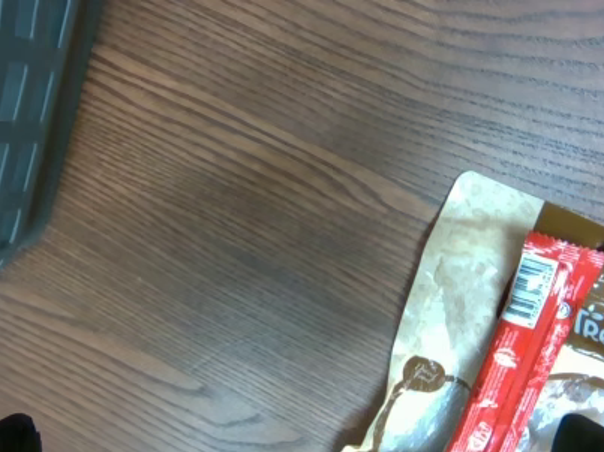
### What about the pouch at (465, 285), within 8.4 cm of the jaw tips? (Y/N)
N.

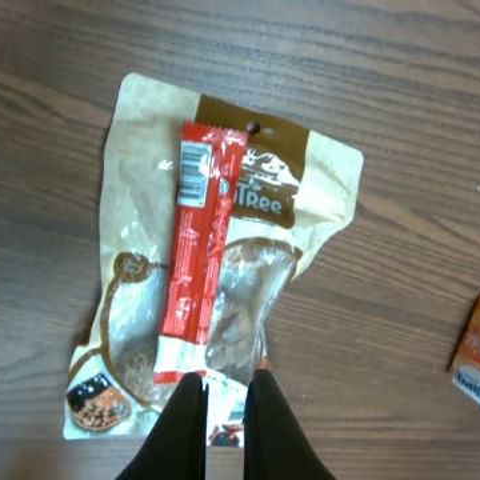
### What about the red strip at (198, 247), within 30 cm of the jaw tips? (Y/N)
Y.

